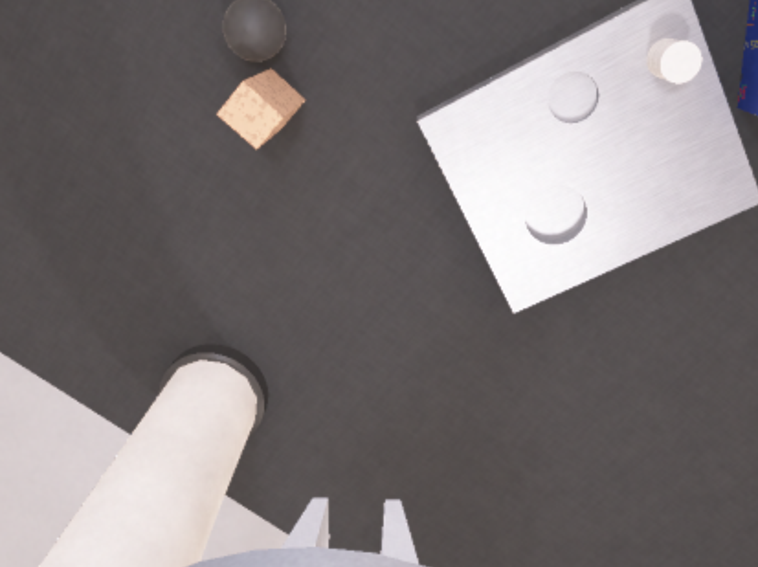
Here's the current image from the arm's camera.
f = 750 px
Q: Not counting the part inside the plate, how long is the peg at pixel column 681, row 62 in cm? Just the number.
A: 3.4
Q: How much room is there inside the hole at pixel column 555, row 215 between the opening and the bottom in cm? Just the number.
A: 1.4
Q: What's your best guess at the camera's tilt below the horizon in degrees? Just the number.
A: 69
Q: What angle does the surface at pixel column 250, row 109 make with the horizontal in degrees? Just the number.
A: 0
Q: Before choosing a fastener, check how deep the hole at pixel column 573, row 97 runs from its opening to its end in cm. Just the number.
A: 0.8
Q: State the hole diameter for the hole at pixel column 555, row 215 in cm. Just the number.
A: 4.5
